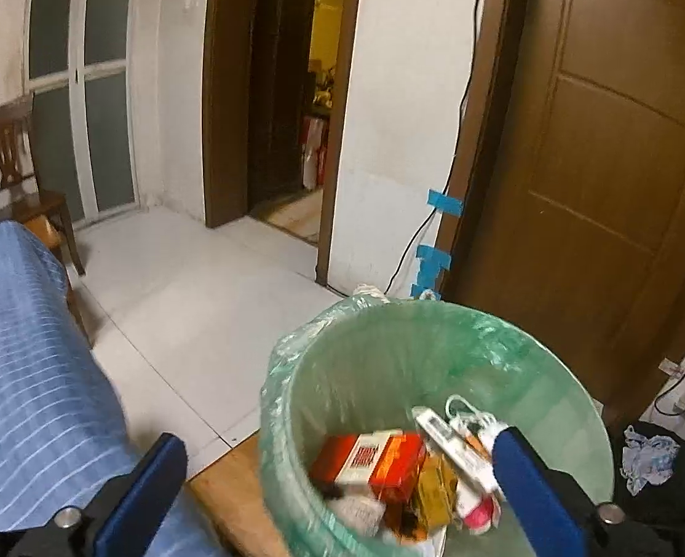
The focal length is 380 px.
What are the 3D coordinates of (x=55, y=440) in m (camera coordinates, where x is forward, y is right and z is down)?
(0.144, -0.154, 0.079)

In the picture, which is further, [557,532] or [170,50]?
[170,50]

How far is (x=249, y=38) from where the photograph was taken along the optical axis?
1.66 metres

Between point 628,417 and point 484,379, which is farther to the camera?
point 628,417

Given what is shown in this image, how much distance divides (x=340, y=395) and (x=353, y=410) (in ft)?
0.08

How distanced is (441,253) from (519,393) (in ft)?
3.09

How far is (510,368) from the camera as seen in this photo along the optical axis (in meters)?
0.32

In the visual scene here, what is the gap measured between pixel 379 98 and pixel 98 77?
1699 mm

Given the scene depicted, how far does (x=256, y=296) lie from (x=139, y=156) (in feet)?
4.50

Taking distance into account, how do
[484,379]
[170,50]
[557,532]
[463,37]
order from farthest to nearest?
[170,50] → [463,37] → [484,379] → [557,532]

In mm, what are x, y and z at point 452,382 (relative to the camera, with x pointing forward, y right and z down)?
(347, 108, 98)

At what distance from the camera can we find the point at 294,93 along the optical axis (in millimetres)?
2215

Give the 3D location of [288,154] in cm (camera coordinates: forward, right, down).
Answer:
(243.0, -35.3, -83.7)

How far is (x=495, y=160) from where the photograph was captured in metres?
1.19

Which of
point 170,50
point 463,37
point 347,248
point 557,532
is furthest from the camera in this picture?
point 170,50

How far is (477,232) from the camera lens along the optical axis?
133.4 cm

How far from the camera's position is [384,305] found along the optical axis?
316 millimetres

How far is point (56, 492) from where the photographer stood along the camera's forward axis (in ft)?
0.40

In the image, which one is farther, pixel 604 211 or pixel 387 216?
pixel 387 216

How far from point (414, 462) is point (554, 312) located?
3.964 feet

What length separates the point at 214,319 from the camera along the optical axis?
139.5 centimetres

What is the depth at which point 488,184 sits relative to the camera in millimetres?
1227

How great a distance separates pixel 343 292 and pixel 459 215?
0.65 metres
